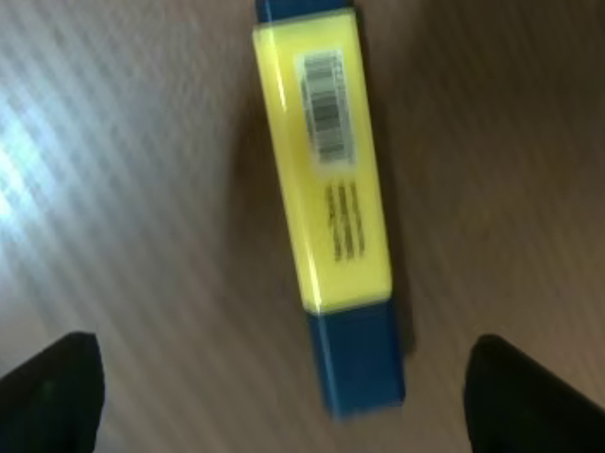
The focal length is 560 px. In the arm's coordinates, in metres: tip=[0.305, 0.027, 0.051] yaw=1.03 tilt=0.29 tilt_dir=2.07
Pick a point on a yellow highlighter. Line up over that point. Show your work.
Yellow highlighter: at (306, 31)
Spot straight below the gripper: (241, 241)
Offset right in the picture ≈ 0.014 m
Offset up in the picture ≈ 0.058 m
Picture right, in the arm's axes = (cos(yaw), sin(yaw)) = (cos(1.03), sin(1.03)) = (0.515, 0.857)
Picture up, in the arm's axes = (-sin(yaw), cos(yaw)) = (-0.857, 0.515)
Move = offset right * picture right + offset up * picture up = 0.014 * (0.515, 0.857) + 0.058 * (-0.857, 0.515) = (-0.042, 0.042) m
Goal = tip + move = (0.305, 0.027) + (-0.042, 0.042) = (0.263, 0.069) m
Length of the move = sqrt((-0.042)^2 + 0.042^2) = 0.059 m
Lined up to begin with (within 0.02 m)? 0.059 >= 0.02, so no
